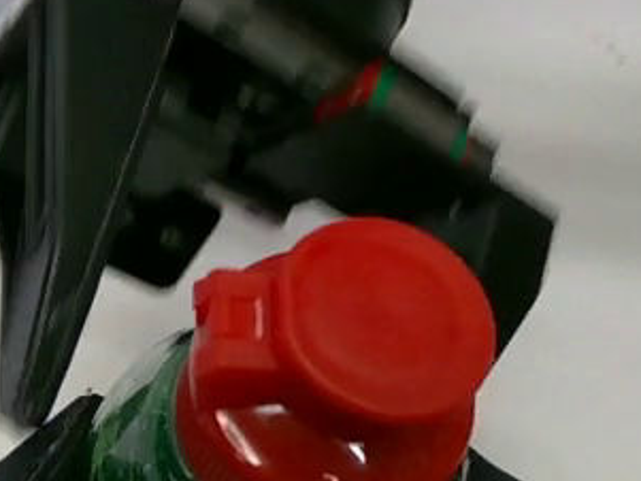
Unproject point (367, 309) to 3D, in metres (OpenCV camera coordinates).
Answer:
(0.005, 0.007, 0.083)

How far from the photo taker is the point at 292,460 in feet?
0.263

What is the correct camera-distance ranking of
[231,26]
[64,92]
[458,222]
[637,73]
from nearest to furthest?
[64,92]
[231,26]
[458,222]
[637,73]

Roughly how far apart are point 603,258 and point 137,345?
208 mm

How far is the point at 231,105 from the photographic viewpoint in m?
0.189

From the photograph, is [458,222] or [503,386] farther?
[503,386]

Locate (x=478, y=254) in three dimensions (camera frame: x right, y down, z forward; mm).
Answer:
(33, 3, 180)

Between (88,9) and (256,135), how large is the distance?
0.063 metres

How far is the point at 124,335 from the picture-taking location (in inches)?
15.27

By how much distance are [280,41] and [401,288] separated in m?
0.095

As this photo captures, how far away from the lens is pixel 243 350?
0.261 ft

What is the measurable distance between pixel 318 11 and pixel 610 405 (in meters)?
0.204

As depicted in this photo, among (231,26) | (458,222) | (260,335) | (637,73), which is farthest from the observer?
(637,73)

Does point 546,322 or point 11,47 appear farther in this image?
point 546,322

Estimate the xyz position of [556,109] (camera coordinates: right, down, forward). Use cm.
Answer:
(10.8, -6.0, 39.7)

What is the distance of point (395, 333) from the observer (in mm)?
82

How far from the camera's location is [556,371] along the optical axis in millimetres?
321

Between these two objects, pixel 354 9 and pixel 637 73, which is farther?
pixel 637 73

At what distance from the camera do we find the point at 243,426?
0.266ft

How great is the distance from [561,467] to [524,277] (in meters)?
0.141

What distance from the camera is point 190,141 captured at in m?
0.204

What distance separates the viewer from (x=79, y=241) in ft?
0.422

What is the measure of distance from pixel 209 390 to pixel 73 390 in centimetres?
31.8
